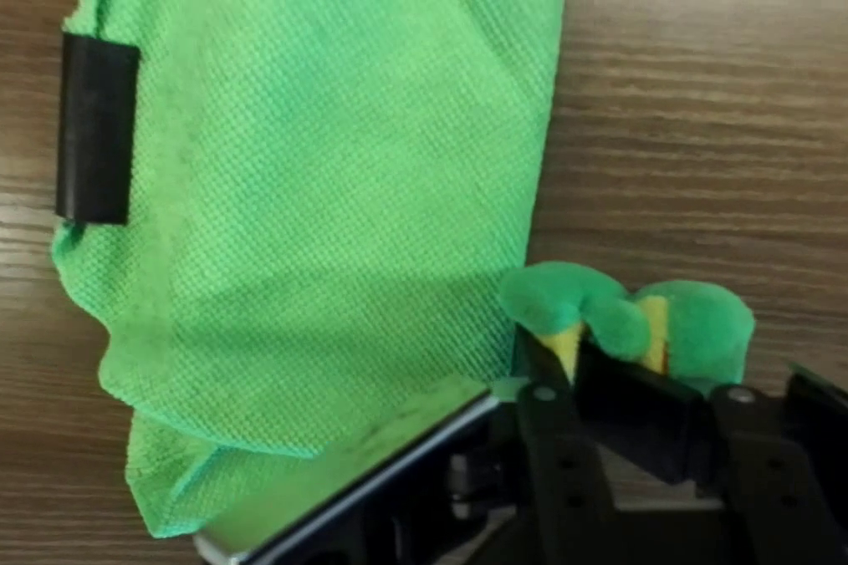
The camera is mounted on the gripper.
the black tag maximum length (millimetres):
49
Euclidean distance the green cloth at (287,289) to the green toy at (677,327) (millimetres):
101
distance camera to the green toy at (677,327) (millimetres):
146
